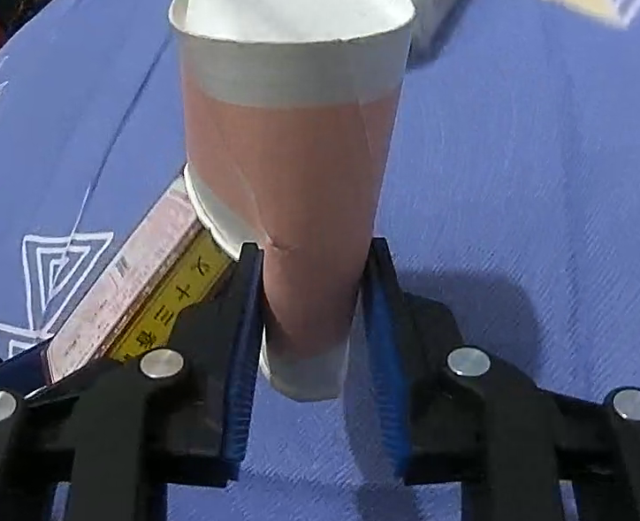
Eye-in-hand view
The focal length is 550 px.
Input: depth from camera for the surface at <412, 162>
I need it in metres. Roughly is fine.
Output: 0.22 m
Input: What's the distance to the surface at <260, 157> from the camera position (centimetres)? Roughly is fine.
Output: 9 cm
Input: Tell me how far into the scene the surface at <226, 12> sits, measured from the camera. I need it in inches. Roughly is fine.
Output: 3 in
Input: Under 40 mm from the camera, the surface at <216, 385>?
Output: No
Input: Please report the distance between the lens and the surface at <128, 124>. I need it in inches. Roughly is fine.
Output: 13 in
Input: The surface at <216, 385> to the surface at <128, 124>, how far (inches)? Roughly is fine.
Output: 12 in
